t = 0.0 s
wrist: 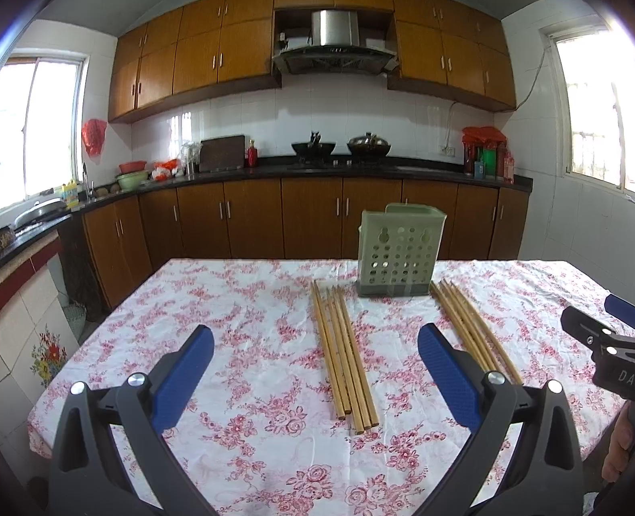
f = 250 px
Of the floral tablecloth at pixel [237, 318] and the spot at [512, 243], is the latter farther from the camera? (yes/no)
Yes
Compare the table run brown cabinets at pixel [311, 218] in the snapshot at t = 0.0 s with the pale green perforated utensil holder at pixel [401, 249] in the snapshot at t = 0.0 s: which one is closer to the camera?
The pale green perforated utensil holder
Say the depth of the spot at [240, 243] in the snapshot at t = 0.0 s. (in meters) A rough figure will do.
Around 1.6 metres
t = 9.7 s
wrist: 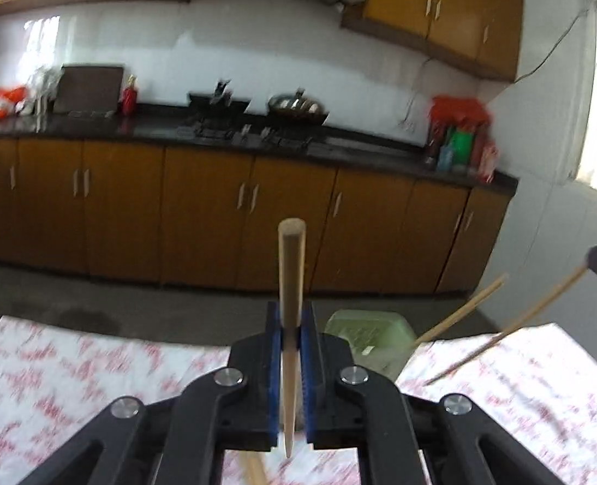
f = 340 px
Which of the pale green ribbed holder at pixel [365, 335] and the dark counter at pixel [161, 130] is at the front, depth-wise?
The pale green ribbed holder
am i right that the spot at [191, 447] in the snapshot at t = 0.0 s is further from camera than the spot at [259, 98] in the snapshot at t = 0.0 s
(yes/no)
No
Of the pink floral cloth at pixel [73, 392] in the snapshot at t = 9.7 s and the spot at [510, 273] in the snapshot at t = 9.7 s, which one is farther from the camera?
The spot at [510, 273] in the snapshot at t = 9.7 s
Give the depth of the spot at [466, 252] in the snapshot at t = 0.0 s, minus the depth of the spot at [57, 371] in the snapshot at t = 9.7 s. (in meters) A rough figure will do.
1.3 metres
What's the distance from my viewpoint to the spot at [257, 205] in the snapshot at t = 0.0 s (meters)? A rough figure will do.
Around 1.5 metres
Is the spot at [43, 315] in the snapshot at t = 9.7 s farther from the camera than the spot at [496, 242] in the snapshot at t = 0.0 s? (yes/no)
No
